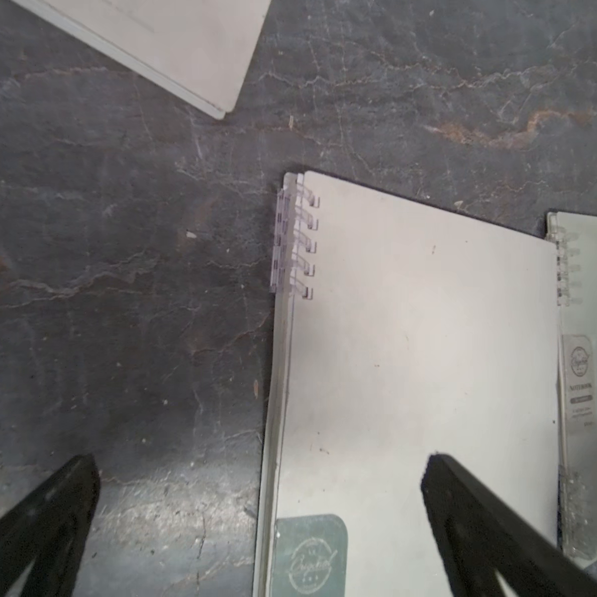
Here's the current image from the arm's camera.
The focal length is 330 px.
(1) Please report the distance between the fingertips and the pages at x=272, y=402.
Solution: 2.0 in
